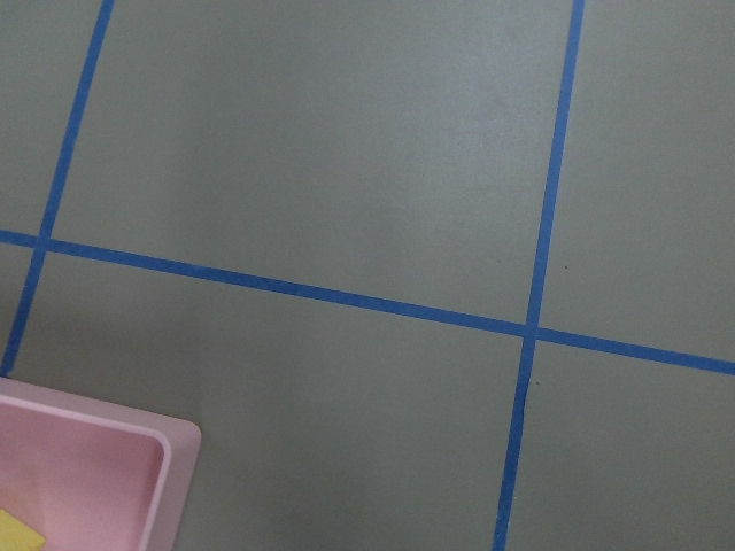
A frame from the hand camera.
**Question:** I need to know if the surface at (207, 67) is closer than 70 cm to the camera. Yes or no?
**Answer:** Yes.

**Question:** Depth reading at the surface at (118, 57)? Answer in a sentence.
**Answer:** It's about 44.4 cm away.

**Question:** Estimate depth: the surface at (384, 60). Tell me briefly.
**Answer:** About 45.0 cm from the camera.

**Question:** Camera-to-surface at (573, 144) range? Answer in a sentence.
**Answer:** The depth is 44.2 cm.

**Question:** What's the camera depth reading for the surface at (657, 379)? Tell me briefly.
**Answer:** 41.6 cm from the camera.

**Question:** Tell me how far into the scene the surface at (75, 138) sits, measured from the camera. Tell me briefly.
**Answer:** Close to 43.3 cm.

